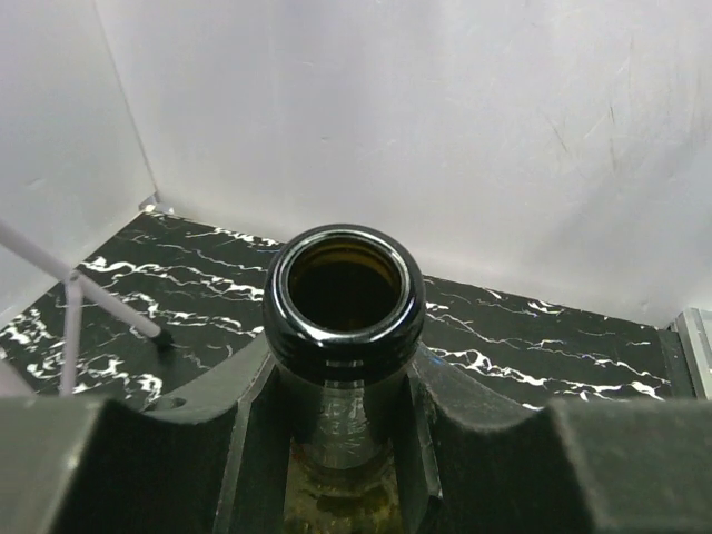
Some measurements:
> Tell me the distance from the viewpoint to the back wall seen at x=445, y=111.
Estimated at 433 millimetres.
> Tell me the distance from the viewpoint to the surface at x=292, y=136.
Estimated at 519 millimetres.
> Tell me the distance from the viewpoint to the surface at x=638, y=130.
Estimated at 383 millimetres.
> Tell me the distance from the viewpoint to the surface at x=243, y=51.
Estimated at 473 millimetres.
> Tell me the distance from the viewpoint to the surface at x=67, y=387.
Estimated at 351 millimetres.
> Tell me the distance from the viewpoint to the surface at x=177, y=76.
Estimated at 527 millimetres.
